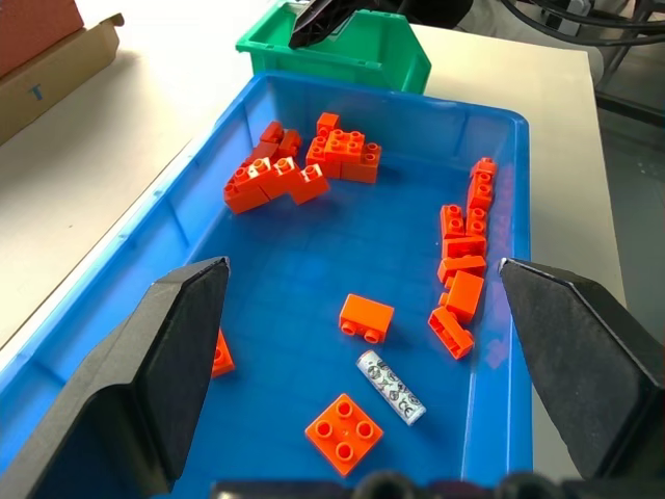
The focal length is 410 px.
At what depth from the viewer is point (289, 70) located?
359mm

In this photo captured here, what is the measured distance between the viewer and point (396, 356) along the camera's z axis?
0.804 ft

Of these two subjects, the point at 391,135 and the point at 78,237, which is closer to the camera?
the point at 78,237

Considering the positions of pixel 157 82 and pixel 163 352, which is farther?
pixel 157 82

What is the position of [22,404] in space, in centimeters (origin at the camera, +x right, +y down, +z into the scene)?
(-13.9, 7.0, 18.1)

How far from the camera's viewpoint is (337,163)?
1.086ft

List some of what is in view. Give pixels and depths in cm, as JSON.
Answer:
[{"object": "printed cylinder", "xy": [393, 387], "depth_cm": 22.0}]

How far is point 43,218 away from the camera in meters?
0.323

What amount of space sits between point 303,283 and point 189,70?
0.345 meters

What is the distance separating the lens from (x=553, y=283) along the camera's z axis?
79 millimetres

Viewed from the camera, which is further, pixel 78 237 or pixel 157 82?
pixel 157 82

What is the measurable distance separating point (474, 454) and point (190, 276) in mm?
183

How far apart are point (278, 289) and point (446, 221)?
13.1cm

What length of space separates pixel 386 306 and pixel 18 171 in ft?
1.138

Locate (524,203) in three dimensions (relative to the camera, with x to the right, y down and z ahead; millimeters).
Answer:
(121, -29, 257)

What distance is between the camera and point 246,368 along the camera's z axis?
24.0 cm

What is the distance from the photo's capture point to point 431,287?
0.276 m

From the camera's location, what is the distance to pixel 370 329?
243mm
